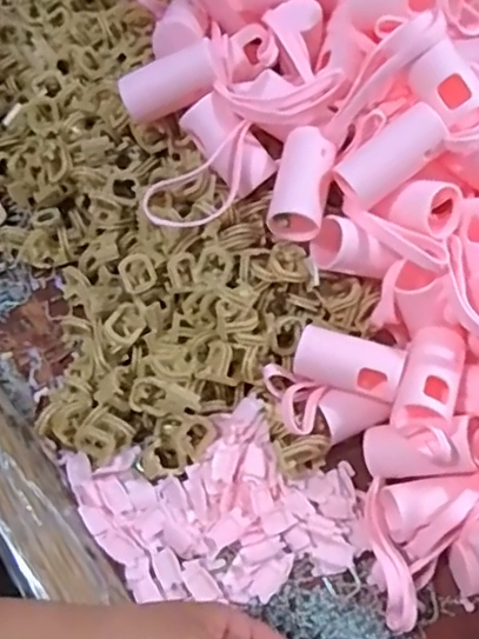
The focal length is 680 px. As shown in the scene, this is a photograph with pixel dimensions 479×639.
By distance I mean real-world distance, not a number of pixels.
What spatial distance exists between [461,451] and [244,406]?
0.127m

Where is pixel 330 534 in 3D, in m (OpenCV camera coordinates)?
(0.052, 0.125, 0.391)

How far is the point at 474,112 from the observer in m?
0.375

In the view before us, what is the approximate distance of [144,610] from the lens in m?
0.310

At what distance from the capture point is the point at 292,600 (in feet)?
1.238

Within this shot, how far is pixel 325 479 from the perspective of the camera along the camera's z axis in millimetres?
408

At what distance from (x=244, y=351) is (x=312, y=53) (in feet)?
0.664

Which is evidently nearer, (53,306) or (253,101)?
(253,101)

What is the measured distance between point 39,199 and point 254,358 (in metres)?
0.208

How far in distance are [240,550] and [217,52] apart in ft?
1.009

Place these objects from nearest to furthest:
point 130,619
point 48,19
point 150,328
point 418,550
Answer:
point 130,619
point 418,550
point 150,328
point 48,19

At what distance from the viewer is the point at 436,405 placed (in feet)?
1.186

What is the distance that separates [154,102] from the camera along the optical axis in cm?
42.8

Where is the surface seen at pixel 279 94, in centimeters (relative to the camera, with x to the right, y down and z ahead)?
(2.3, -13.2, 40.2)

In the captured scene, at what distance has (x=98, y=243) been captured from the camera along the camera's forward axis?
0.464 m

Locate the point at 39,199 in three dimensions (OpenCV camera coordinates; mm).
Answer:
(-145, -86, 492)

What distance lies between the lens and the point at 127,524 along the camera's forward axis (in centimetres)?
39.1

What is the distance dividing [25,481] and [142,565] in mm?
85

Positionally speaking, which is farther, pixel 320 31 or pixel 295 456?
pixel 320 31

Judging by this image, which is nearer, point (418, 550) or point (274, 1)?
point (418, 550)

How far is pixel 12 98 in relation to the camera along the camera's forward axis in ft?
1.653

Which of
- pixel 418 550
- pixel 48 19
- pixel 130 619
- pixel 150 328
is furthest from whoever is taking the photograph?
pixel 48 19

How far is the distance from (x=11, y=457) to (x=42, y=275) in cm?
13.3
